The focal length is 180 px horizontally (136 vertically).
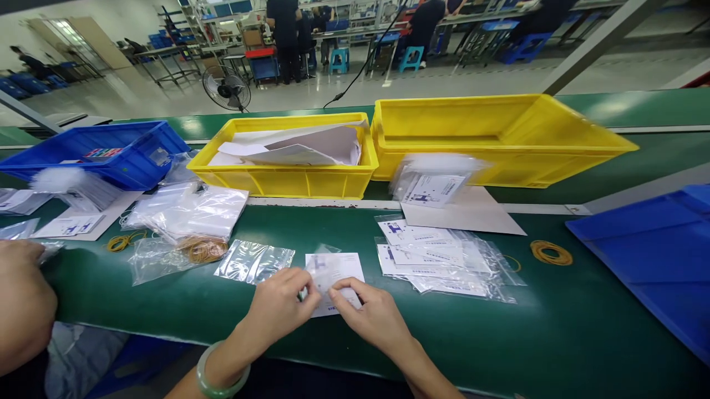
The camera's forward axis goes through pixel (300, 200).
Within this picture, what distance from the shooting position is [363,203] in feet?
1.634

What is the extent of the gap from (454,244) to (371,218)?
182 mm

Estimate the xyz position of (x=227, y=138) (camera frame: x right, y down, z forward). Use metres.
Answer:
(-0.243, -0.275, 0.586)

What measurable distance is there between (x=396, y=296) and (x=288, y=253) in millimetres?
238

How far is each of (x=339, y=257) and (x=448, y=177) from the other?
34.5 centimetres

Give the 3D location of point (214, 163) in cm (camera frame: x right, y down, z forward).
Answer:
(-24.1, -13.8, 49.1)

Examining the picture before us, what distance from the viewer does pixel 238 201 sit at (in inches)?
20.39

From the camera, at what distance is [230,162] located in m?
0.476

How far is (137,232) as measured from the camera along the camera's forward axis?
0.518 m

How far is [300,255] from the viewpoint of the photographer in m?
0.414

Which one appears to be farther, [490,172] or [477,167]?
[490,172]

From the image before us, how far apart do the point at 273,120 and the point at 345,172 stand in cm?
40.6

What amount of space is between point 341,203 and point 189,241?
0.417 meters

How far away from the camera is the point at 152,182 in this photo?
633 millimetres

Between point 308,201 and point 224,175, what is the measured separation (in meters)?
0.291

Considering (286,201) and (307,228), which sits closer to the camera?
(307,228)

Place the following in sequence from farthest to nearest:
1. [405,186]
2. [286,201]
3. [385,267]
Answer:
[286,201]
[405,186]
[385,267]

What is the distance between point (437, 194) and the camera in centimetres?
43.3

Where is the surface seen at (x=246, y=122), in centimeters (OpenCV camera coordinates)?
(-19.5, -37.0, 63.2)

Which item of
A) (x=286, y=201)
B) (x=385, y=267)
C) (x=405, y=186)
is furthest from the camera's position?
(x=286, y=201)

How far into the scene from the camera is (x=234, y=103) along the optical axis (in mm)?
1318

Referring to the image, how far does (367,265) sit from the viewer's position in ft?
1.252
